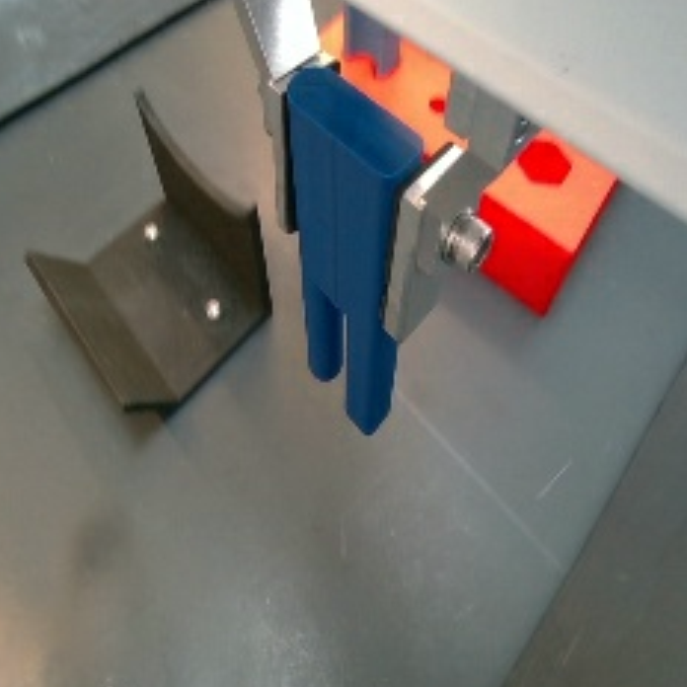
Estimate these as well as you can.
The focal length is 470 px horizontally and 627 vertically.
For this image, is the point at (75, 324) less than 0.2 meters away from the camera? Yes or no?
No.
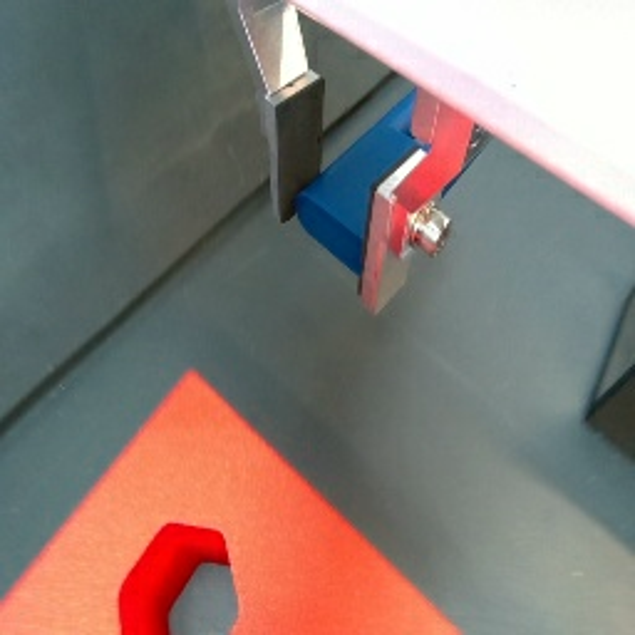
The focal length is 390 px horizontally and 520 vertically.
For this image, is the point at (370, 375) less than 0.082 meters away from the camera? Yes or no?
No.
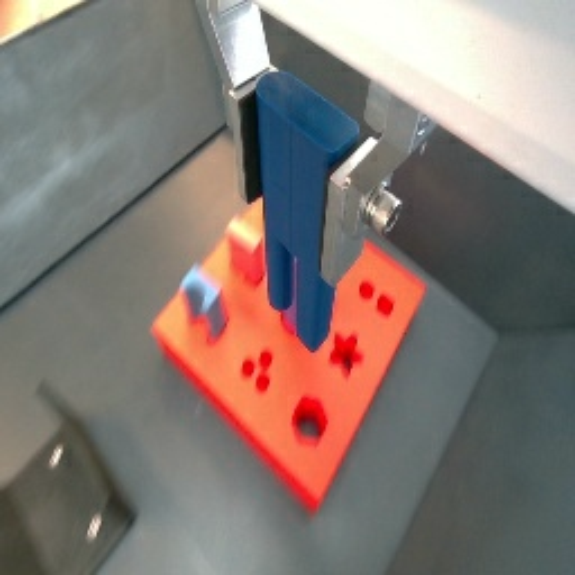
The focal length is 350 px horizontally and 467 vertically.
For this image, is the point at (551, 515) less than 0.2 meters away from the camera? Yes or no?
No.
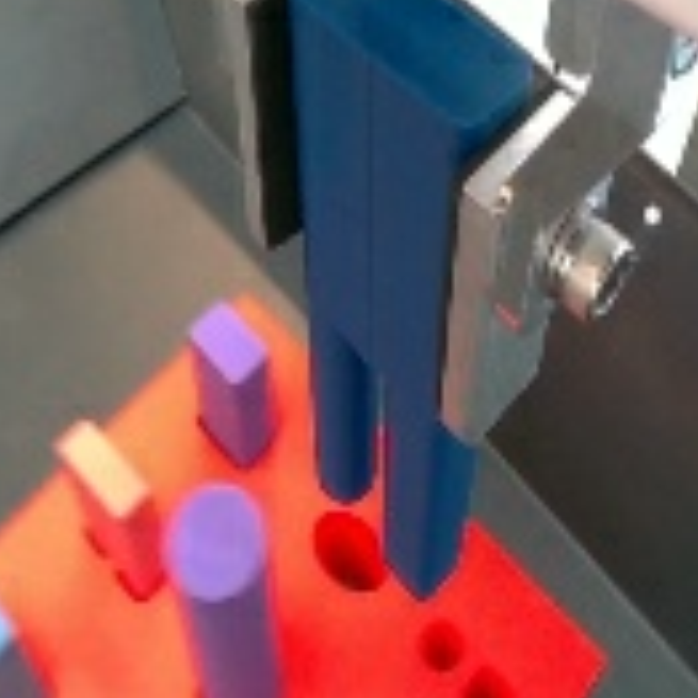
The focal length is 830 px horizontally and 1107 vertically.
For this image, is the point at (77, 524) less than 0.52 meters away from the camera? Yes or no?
Yes.
